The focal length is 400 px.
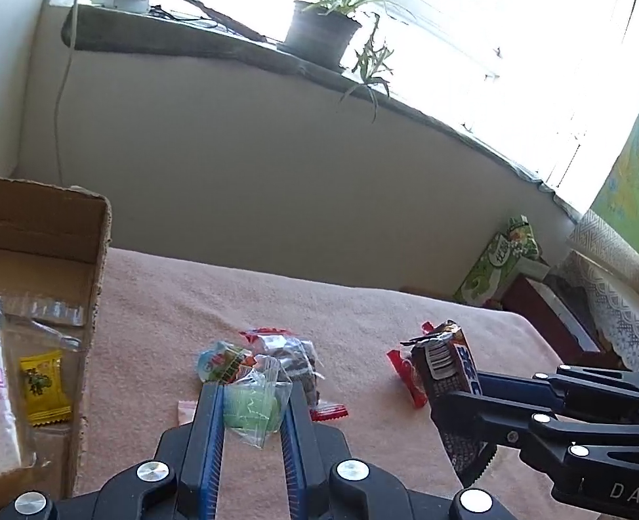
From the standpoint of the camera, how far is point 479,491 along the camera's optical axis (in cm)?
7.0

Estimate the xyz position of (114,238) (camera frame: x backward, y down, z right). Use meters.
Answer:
(-0.713, -0.048, -0.396)

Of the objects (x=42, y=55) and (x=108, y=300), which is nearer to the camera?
(x=108, y=300)

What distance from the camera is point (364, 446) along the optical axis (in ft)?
0.856

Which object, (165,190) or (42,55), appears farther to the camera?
(165,190)

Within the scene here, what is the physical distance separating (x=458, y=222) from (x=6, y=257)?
0.988m

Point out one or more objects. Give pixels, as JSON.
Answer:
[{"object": "clear green sweet", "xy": [254, 412]}, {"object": "box", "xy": [93, 287]}]

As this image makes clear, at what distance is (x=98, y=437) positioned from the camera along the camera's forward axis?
0.589 ft

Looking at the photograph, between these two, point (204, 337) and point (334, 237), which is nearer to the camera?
point (204, 337)

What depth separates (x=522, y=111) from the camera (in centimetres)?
180.1

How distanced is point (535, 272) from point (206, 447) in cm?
118.5

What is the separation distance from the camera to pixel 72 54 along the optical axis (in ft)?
1.689

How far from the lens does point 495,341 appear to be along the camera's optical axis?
482 mm

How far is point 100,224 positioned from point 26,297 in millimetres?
78

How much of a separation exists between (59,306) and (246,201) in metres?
0.564

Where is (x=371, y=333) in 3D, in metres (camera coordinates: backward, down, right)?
(-0.379, 0.069, 0.050)

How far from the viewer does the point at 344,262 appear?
3.115 ft

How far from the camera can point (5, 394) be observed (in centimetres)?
13.0
